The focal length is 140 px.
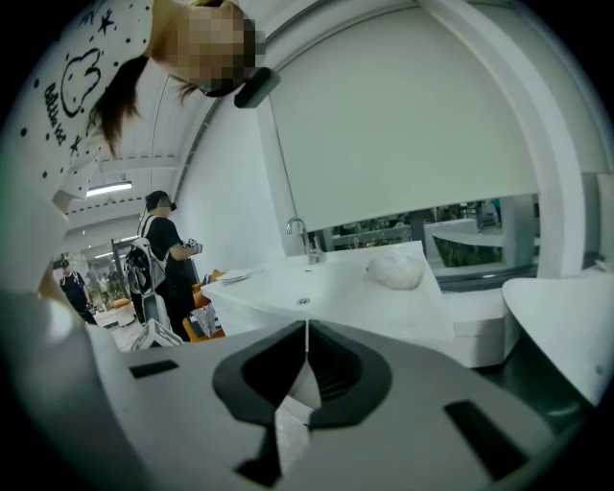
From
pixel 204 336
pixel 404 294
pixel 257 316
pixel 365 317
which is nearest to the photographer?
pixel 365 317

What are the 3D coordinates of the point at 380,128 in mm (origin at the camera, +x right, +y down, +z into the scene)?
(394, -646, 615)

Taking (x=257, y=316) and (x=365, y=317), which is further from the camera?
(x=257, y=316)

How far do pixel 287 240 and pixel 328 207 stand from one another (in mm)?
359

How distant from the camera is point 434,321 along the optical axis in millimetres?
161

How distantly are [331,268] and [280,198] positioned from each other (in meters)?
0.625

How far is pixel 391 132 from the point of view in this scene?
592 mm

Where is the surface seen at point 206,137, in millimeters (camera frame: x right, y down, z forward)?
(-1355, -1441, 1420)

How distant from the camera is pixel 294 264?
0.849 m

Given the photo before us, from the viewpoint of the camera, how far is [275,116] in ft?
3.167

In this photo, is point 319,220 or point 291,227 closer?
point 291,227

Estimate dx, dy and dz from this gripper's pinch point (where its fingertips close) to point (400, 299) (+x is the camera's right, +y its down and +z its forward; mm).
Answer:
(208, 66, 168)

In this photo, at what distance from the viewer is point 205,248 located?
199.2cm

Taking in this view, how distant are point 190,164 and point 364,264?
307.0 centimetres

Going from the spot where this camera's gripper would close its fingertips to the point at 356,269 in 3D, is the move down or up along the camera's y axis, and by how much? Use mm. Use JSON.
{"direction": "down", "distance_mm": 43}

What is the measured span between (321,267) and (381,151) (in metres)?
0.703

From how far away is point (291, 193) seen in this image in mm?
1055

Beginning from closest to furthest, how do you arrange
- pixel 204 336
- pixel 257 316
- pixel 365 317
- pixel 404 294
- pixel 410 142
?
1. pixel 365 317
2. pixel 404 294
3. pixel 257 316
4. pixel 410 142
5. pixel 204 336

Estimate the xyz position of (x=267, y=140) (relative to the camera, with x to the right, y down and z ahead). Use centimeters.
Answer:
(-31.2, -79.5, 92.9)

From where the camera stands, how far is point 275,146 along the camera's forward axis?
993 mm

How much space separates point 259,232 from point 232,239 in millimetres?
482

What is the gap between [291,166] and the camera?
0.999 metres

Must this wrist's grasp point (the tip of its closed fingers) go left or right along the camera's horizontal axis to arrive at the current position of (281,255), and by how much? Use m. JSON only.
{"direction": "left", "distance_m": 0.180}

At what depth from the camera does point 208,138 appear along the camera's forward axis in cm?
138.4

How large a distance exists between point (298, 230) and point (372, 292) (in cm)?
82.7

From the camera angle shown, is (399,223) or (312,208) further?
(399,223)

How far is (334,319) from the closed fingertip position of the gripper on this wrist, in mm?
176
